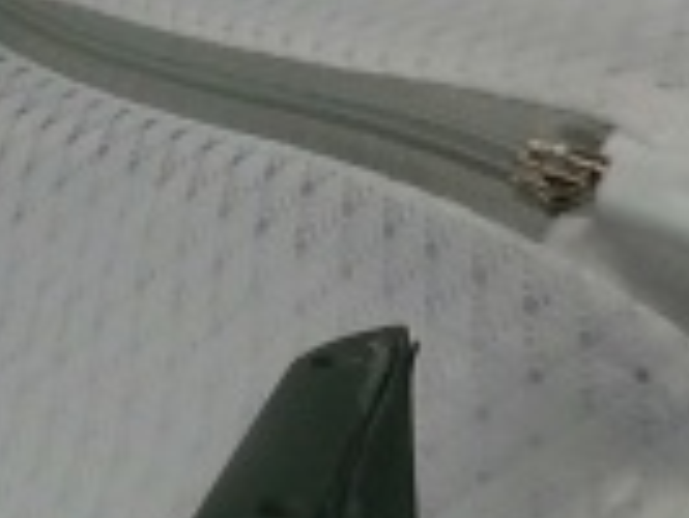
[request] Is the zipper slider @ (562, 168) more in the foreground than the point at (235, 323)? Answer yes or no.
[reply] Yes
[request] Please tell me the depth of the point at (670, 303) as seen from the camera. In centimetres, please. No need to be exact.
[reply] It's about 12 centimetres away.
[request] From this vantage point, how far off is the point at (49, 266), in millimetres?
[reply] Approximately 191 millimetres.
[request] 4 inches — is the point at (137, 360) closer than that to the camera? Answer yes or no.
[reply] No
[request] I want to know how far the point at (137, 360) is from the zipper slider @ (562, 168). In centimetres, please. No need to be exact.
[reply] 7 centimetres or so.
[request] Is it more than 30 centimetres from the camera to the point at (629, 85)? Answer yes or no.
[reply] No
